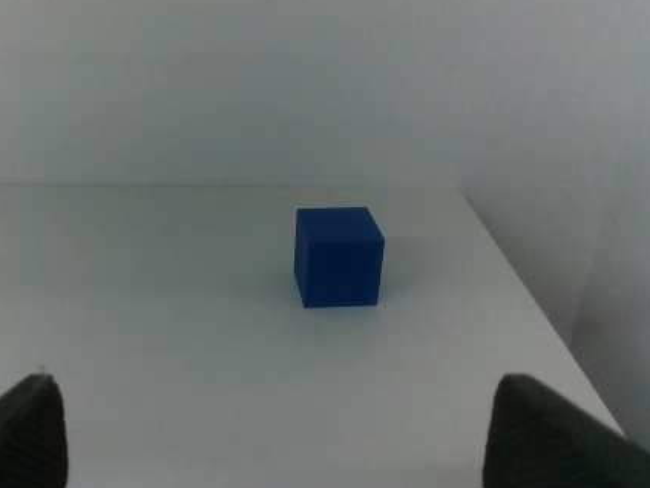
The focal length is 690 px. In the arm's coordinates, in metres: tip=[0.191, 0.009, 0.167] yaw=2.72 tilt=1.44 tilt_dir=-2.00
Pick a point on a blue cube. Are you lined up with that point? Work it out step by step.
Blue cube: at (336, 255)
Where the gripper would land if it went straight down: below the image
Gap right in the image ≈ 0.059 m
Gap up in the image ≈ 0.305 m
Image right, in the arm's axes = (cos(yaw), sin(yaw)) = (cos(2.72), sin(2.72)) = (-0.912, 0.409)
Image up, in the arm's axes = (-sin(yaw), cos(yaw)) = (-0.409, -0.912)
Move = gap right * image right + gap up * image up = 0.059 * (-0.912, 0.409) + 0.305 * (-0.409, -0.912) = (-0.179, -0.254) m
New position = tip + move = (0.191, 0.009) + (-0.179, -0.254) = (0.012, -0.245) m
Distance to move = sqrt((-0.179)^2 + (-0.254)^2) = 0.311 m
Lined up (within 0.02 m)? 0.311 >= 0.02, so no
